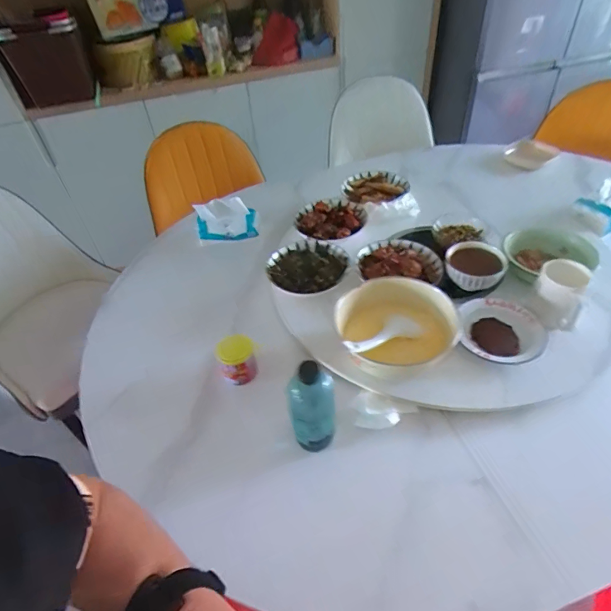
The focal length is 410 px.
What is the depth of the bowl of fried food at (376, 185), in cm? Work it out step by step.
Edges: (342, 187), (409, 187)
Actual span: about 18.0 cm
Apparent span = 409 - 342 = 67 px
Distance from the camera = focal length * actual span / apparent span = 410 * 18.0 / 67 = 110.1 cm
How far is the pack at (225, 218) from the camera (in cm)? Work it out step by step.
Edges: (196, 218), (256, 218)
Actual span: about 15.2 cm
Apparent span = 256 - 196 = 60 px
Distance from the camera = focal length * actual span / apparent span = 410 * 15.2 / 60 = 103.9 cm
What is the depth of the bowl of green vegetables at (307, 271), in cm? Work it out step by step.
Edges: (265, 268), (348, 267)
Actual span: about 17.8 cm
Apparent span = sqrt((348 - 265)^2 + (268 - 267)^2) = 83 px
Distance from the camera = focal length * actual span / apparent span = 410 * 17.8 / 83 = 87.9 cm
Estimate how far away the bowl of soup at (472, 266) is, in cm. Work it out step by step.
Edges: (444, 266), (508, 266)
Actual span: about 12.7 cm
Apparent span = 508 - 444 = 64 px
Distance from the camera = focal length * actual span / apparent span = 410 * 12.7 / 64 = 81.4 cm
